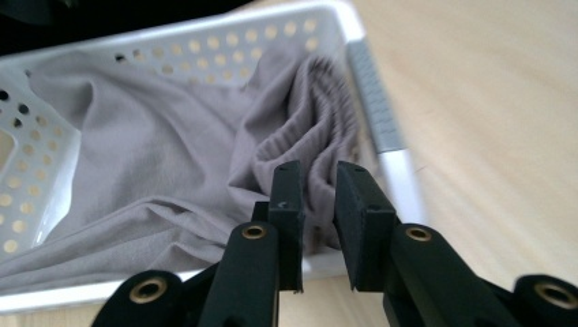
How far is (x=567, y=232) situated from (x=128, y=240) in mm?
265

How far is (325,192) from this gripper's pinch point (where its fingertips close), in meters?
0.018

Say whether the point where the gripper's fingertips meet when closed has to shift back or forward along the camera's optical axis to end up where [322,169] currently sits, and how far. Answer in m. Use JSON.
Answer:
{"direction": "forward", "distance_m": 0.035}

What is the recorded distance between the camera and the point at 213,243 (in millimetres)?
175

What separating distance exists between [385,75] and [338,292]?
0.592 feet

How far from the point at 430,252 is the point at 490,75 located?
243 millimetres

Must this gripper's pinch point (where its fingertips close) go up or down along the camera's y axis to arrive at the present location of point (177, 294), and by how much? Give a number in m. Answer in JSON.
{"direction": "down", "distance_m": 0.018}

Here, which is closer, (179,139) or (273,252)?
(273,252)

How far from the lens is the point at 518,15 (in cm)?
27.2

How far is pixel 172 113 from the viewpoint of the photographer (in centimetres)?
22.1

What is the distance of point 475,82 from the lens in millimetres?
239

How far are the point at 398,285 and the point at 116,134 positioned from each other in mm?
209

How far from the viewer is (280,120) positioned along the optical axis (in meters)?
0.195

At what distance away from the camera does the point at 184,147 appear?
21.4cm

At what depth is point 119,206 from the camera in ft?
0.643

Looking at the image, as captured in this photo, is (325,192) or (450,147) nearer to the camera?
(325,192)

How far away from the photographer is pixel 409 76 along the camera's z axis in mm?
251

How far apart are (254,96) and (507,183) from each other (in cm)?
18.6

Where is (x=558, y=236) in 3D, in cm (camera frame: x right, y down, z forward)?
(15.9, 4.3, 17.3)

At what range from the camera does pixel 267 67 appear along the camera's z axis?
218mm

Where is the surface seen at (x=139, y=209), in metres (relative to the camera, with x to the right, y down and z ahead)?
(-0.092, 0.028, 0.183)

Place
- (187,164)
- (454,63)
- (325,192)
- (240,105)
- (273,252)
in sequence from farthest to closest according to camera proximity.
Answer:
(454,63) > (240,105) > (187,164) > (325,192) > (273,252)

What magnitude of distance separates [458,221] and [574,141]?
0.343 feet

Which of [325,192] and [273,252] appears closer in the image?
[273,252]

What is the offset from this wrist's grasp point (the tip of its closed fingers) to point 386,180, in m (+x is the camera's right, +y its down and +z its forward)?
(0.033, 0.001, 0.014)

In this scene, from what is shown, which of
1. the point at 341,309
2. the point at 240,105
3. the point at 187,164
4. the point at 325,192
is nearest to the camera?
the point at 325,192

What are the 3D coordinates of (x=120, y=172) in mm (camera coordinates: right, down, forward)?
(-113, 6, 198)
